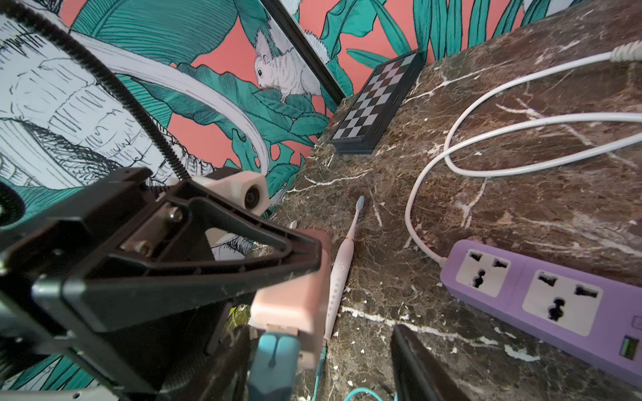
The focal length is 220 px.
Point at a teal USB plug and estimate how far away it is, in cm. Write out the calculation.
Pixel: (275, 350)
Endpoints: (251, 364), (295, 372)
Span in the image = sqrt((295 - 251)^2 + (372 - 364)^2) = 45 px
Physical span ≈ 1.6 cm
Distance = focal length * physical span / span in the image = 220 * 1.6 / 45 = 7.8 cm
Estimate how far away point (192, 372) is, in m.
0.10
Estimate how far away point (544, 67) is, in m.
0.31
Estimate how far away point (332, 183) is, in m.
0.51
